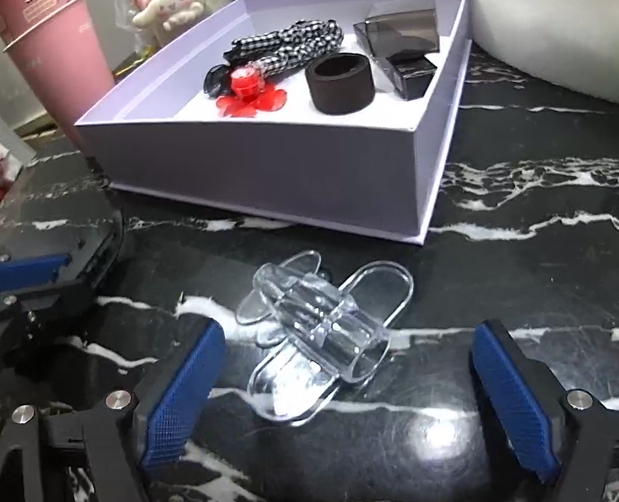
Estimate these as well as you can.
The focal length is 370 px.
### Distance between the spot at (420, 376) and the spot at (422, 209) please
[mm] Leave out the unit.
68

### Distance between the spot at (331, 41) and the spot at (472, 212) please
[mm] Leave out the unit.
194

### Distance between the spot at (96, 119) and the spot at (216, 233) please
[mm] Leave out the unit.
131

